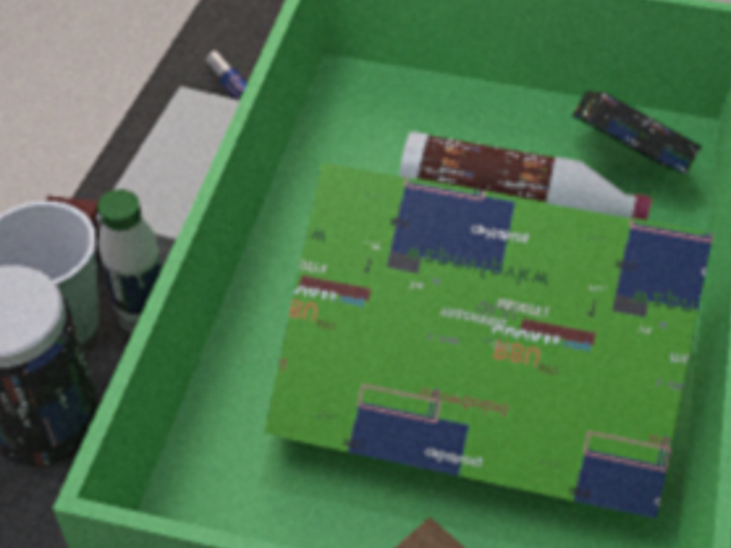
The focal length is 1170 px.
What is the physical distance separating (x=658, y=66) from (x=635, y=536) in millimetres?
458

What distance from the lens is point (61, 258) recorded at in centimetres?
93.0

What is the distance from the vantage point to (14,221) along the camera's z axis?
35.26 inches

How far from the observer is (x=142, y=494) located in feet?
2.724

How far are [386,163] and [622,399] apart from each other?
36.1 cm

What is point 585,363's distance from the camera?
0.796m

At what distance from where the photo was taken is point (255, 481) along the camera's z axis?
2.762 feet

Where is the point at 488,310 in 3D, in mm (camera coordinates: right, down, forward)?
(85, 26, 809)

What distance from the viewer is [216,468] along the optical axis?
2.784 feet

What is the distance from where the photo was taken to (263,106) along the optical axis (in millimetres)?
966

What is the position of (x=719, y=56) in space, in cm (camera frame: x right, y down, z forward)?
(31.1, -19.0, 105.1)

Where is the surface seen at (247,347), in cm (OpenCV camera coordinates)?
(-9.4, 5.9, 92.1)

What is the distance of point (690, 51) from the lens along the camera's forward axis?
1.054 m

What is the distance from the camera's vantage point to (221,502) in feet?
2.723
